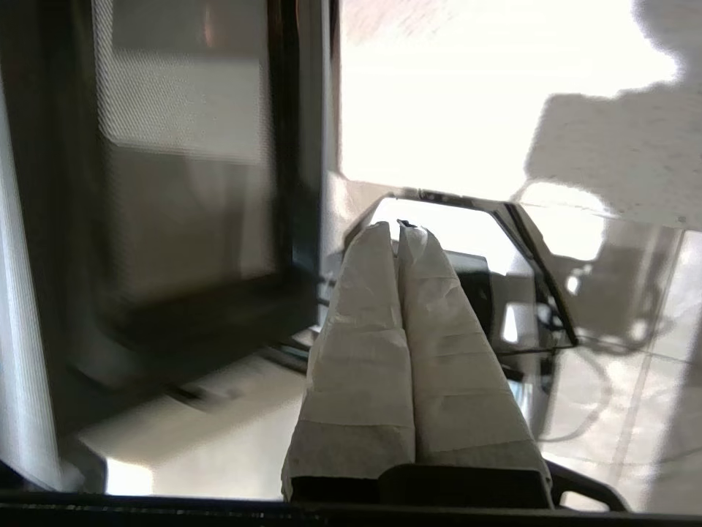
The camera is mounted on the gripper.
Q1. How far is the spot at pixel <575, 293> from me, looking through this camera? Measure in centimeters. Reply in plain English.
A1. I'd estimate 111.4 cm.

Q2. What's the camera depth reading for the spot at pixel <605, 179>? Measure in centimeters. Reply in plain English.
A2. That's 33.8 cm.

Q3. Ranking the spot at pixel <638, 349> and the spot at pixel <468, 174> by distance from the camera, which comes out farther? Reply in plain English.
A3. The spot at pixel <638, 349>, I'd say.

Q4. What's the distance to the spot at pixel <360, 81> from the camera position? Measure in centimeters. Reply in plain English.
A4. Approximately 41.6 cm.

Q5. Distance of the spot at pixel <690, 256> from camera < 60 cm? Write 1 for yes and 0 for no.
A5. 0

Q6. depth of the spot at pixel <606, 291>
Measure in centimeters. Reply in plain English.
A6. The spot at pixel <606, 291> sits about 108.5 cm away.

